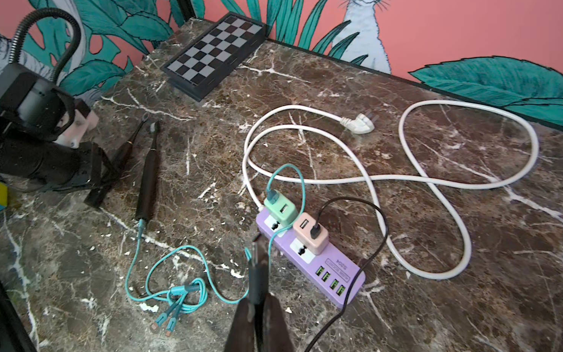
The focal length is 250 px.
Query: which one is more distant the point at x=377, y=102 or the point at x=30, y=111
Result: point at x=377, y=102
Query: What is the true 3D distance from the point at x=129, y=235 to the point at x=30, y=111, in m? Digits only.
Result: 0.223
Query: Need to know if the point at x=553, y=193 is further from the camera than the point at x=329, y=81. Reply YES or NO.
Result: NO.
Query: Kindly provide the distance between the point at x=553, y=193 and the point at x=545, y=148. I need it in m. Digits only.
Result: 0.075
Query: What depth would a depth sensor at the camera report for the point at x=129, y=235, in m? Digits only.
Result: 0.414
Query: Report the depth value at the point at x=388, y=35. I need it in m. Digits only.
Result: 0.517
Query: What's the camera's distance to the point at x=545, y=148, in m? Digits only.
Result: 0.437
